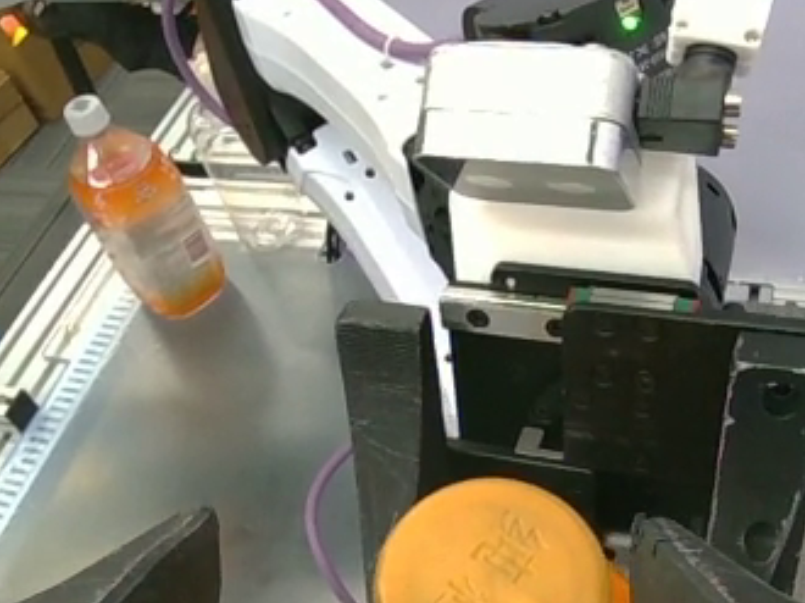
How far apart sideways are the gripper tips and the amber cap located at (x=491, y=577), and in what direction?
It comes to 11 mm right.

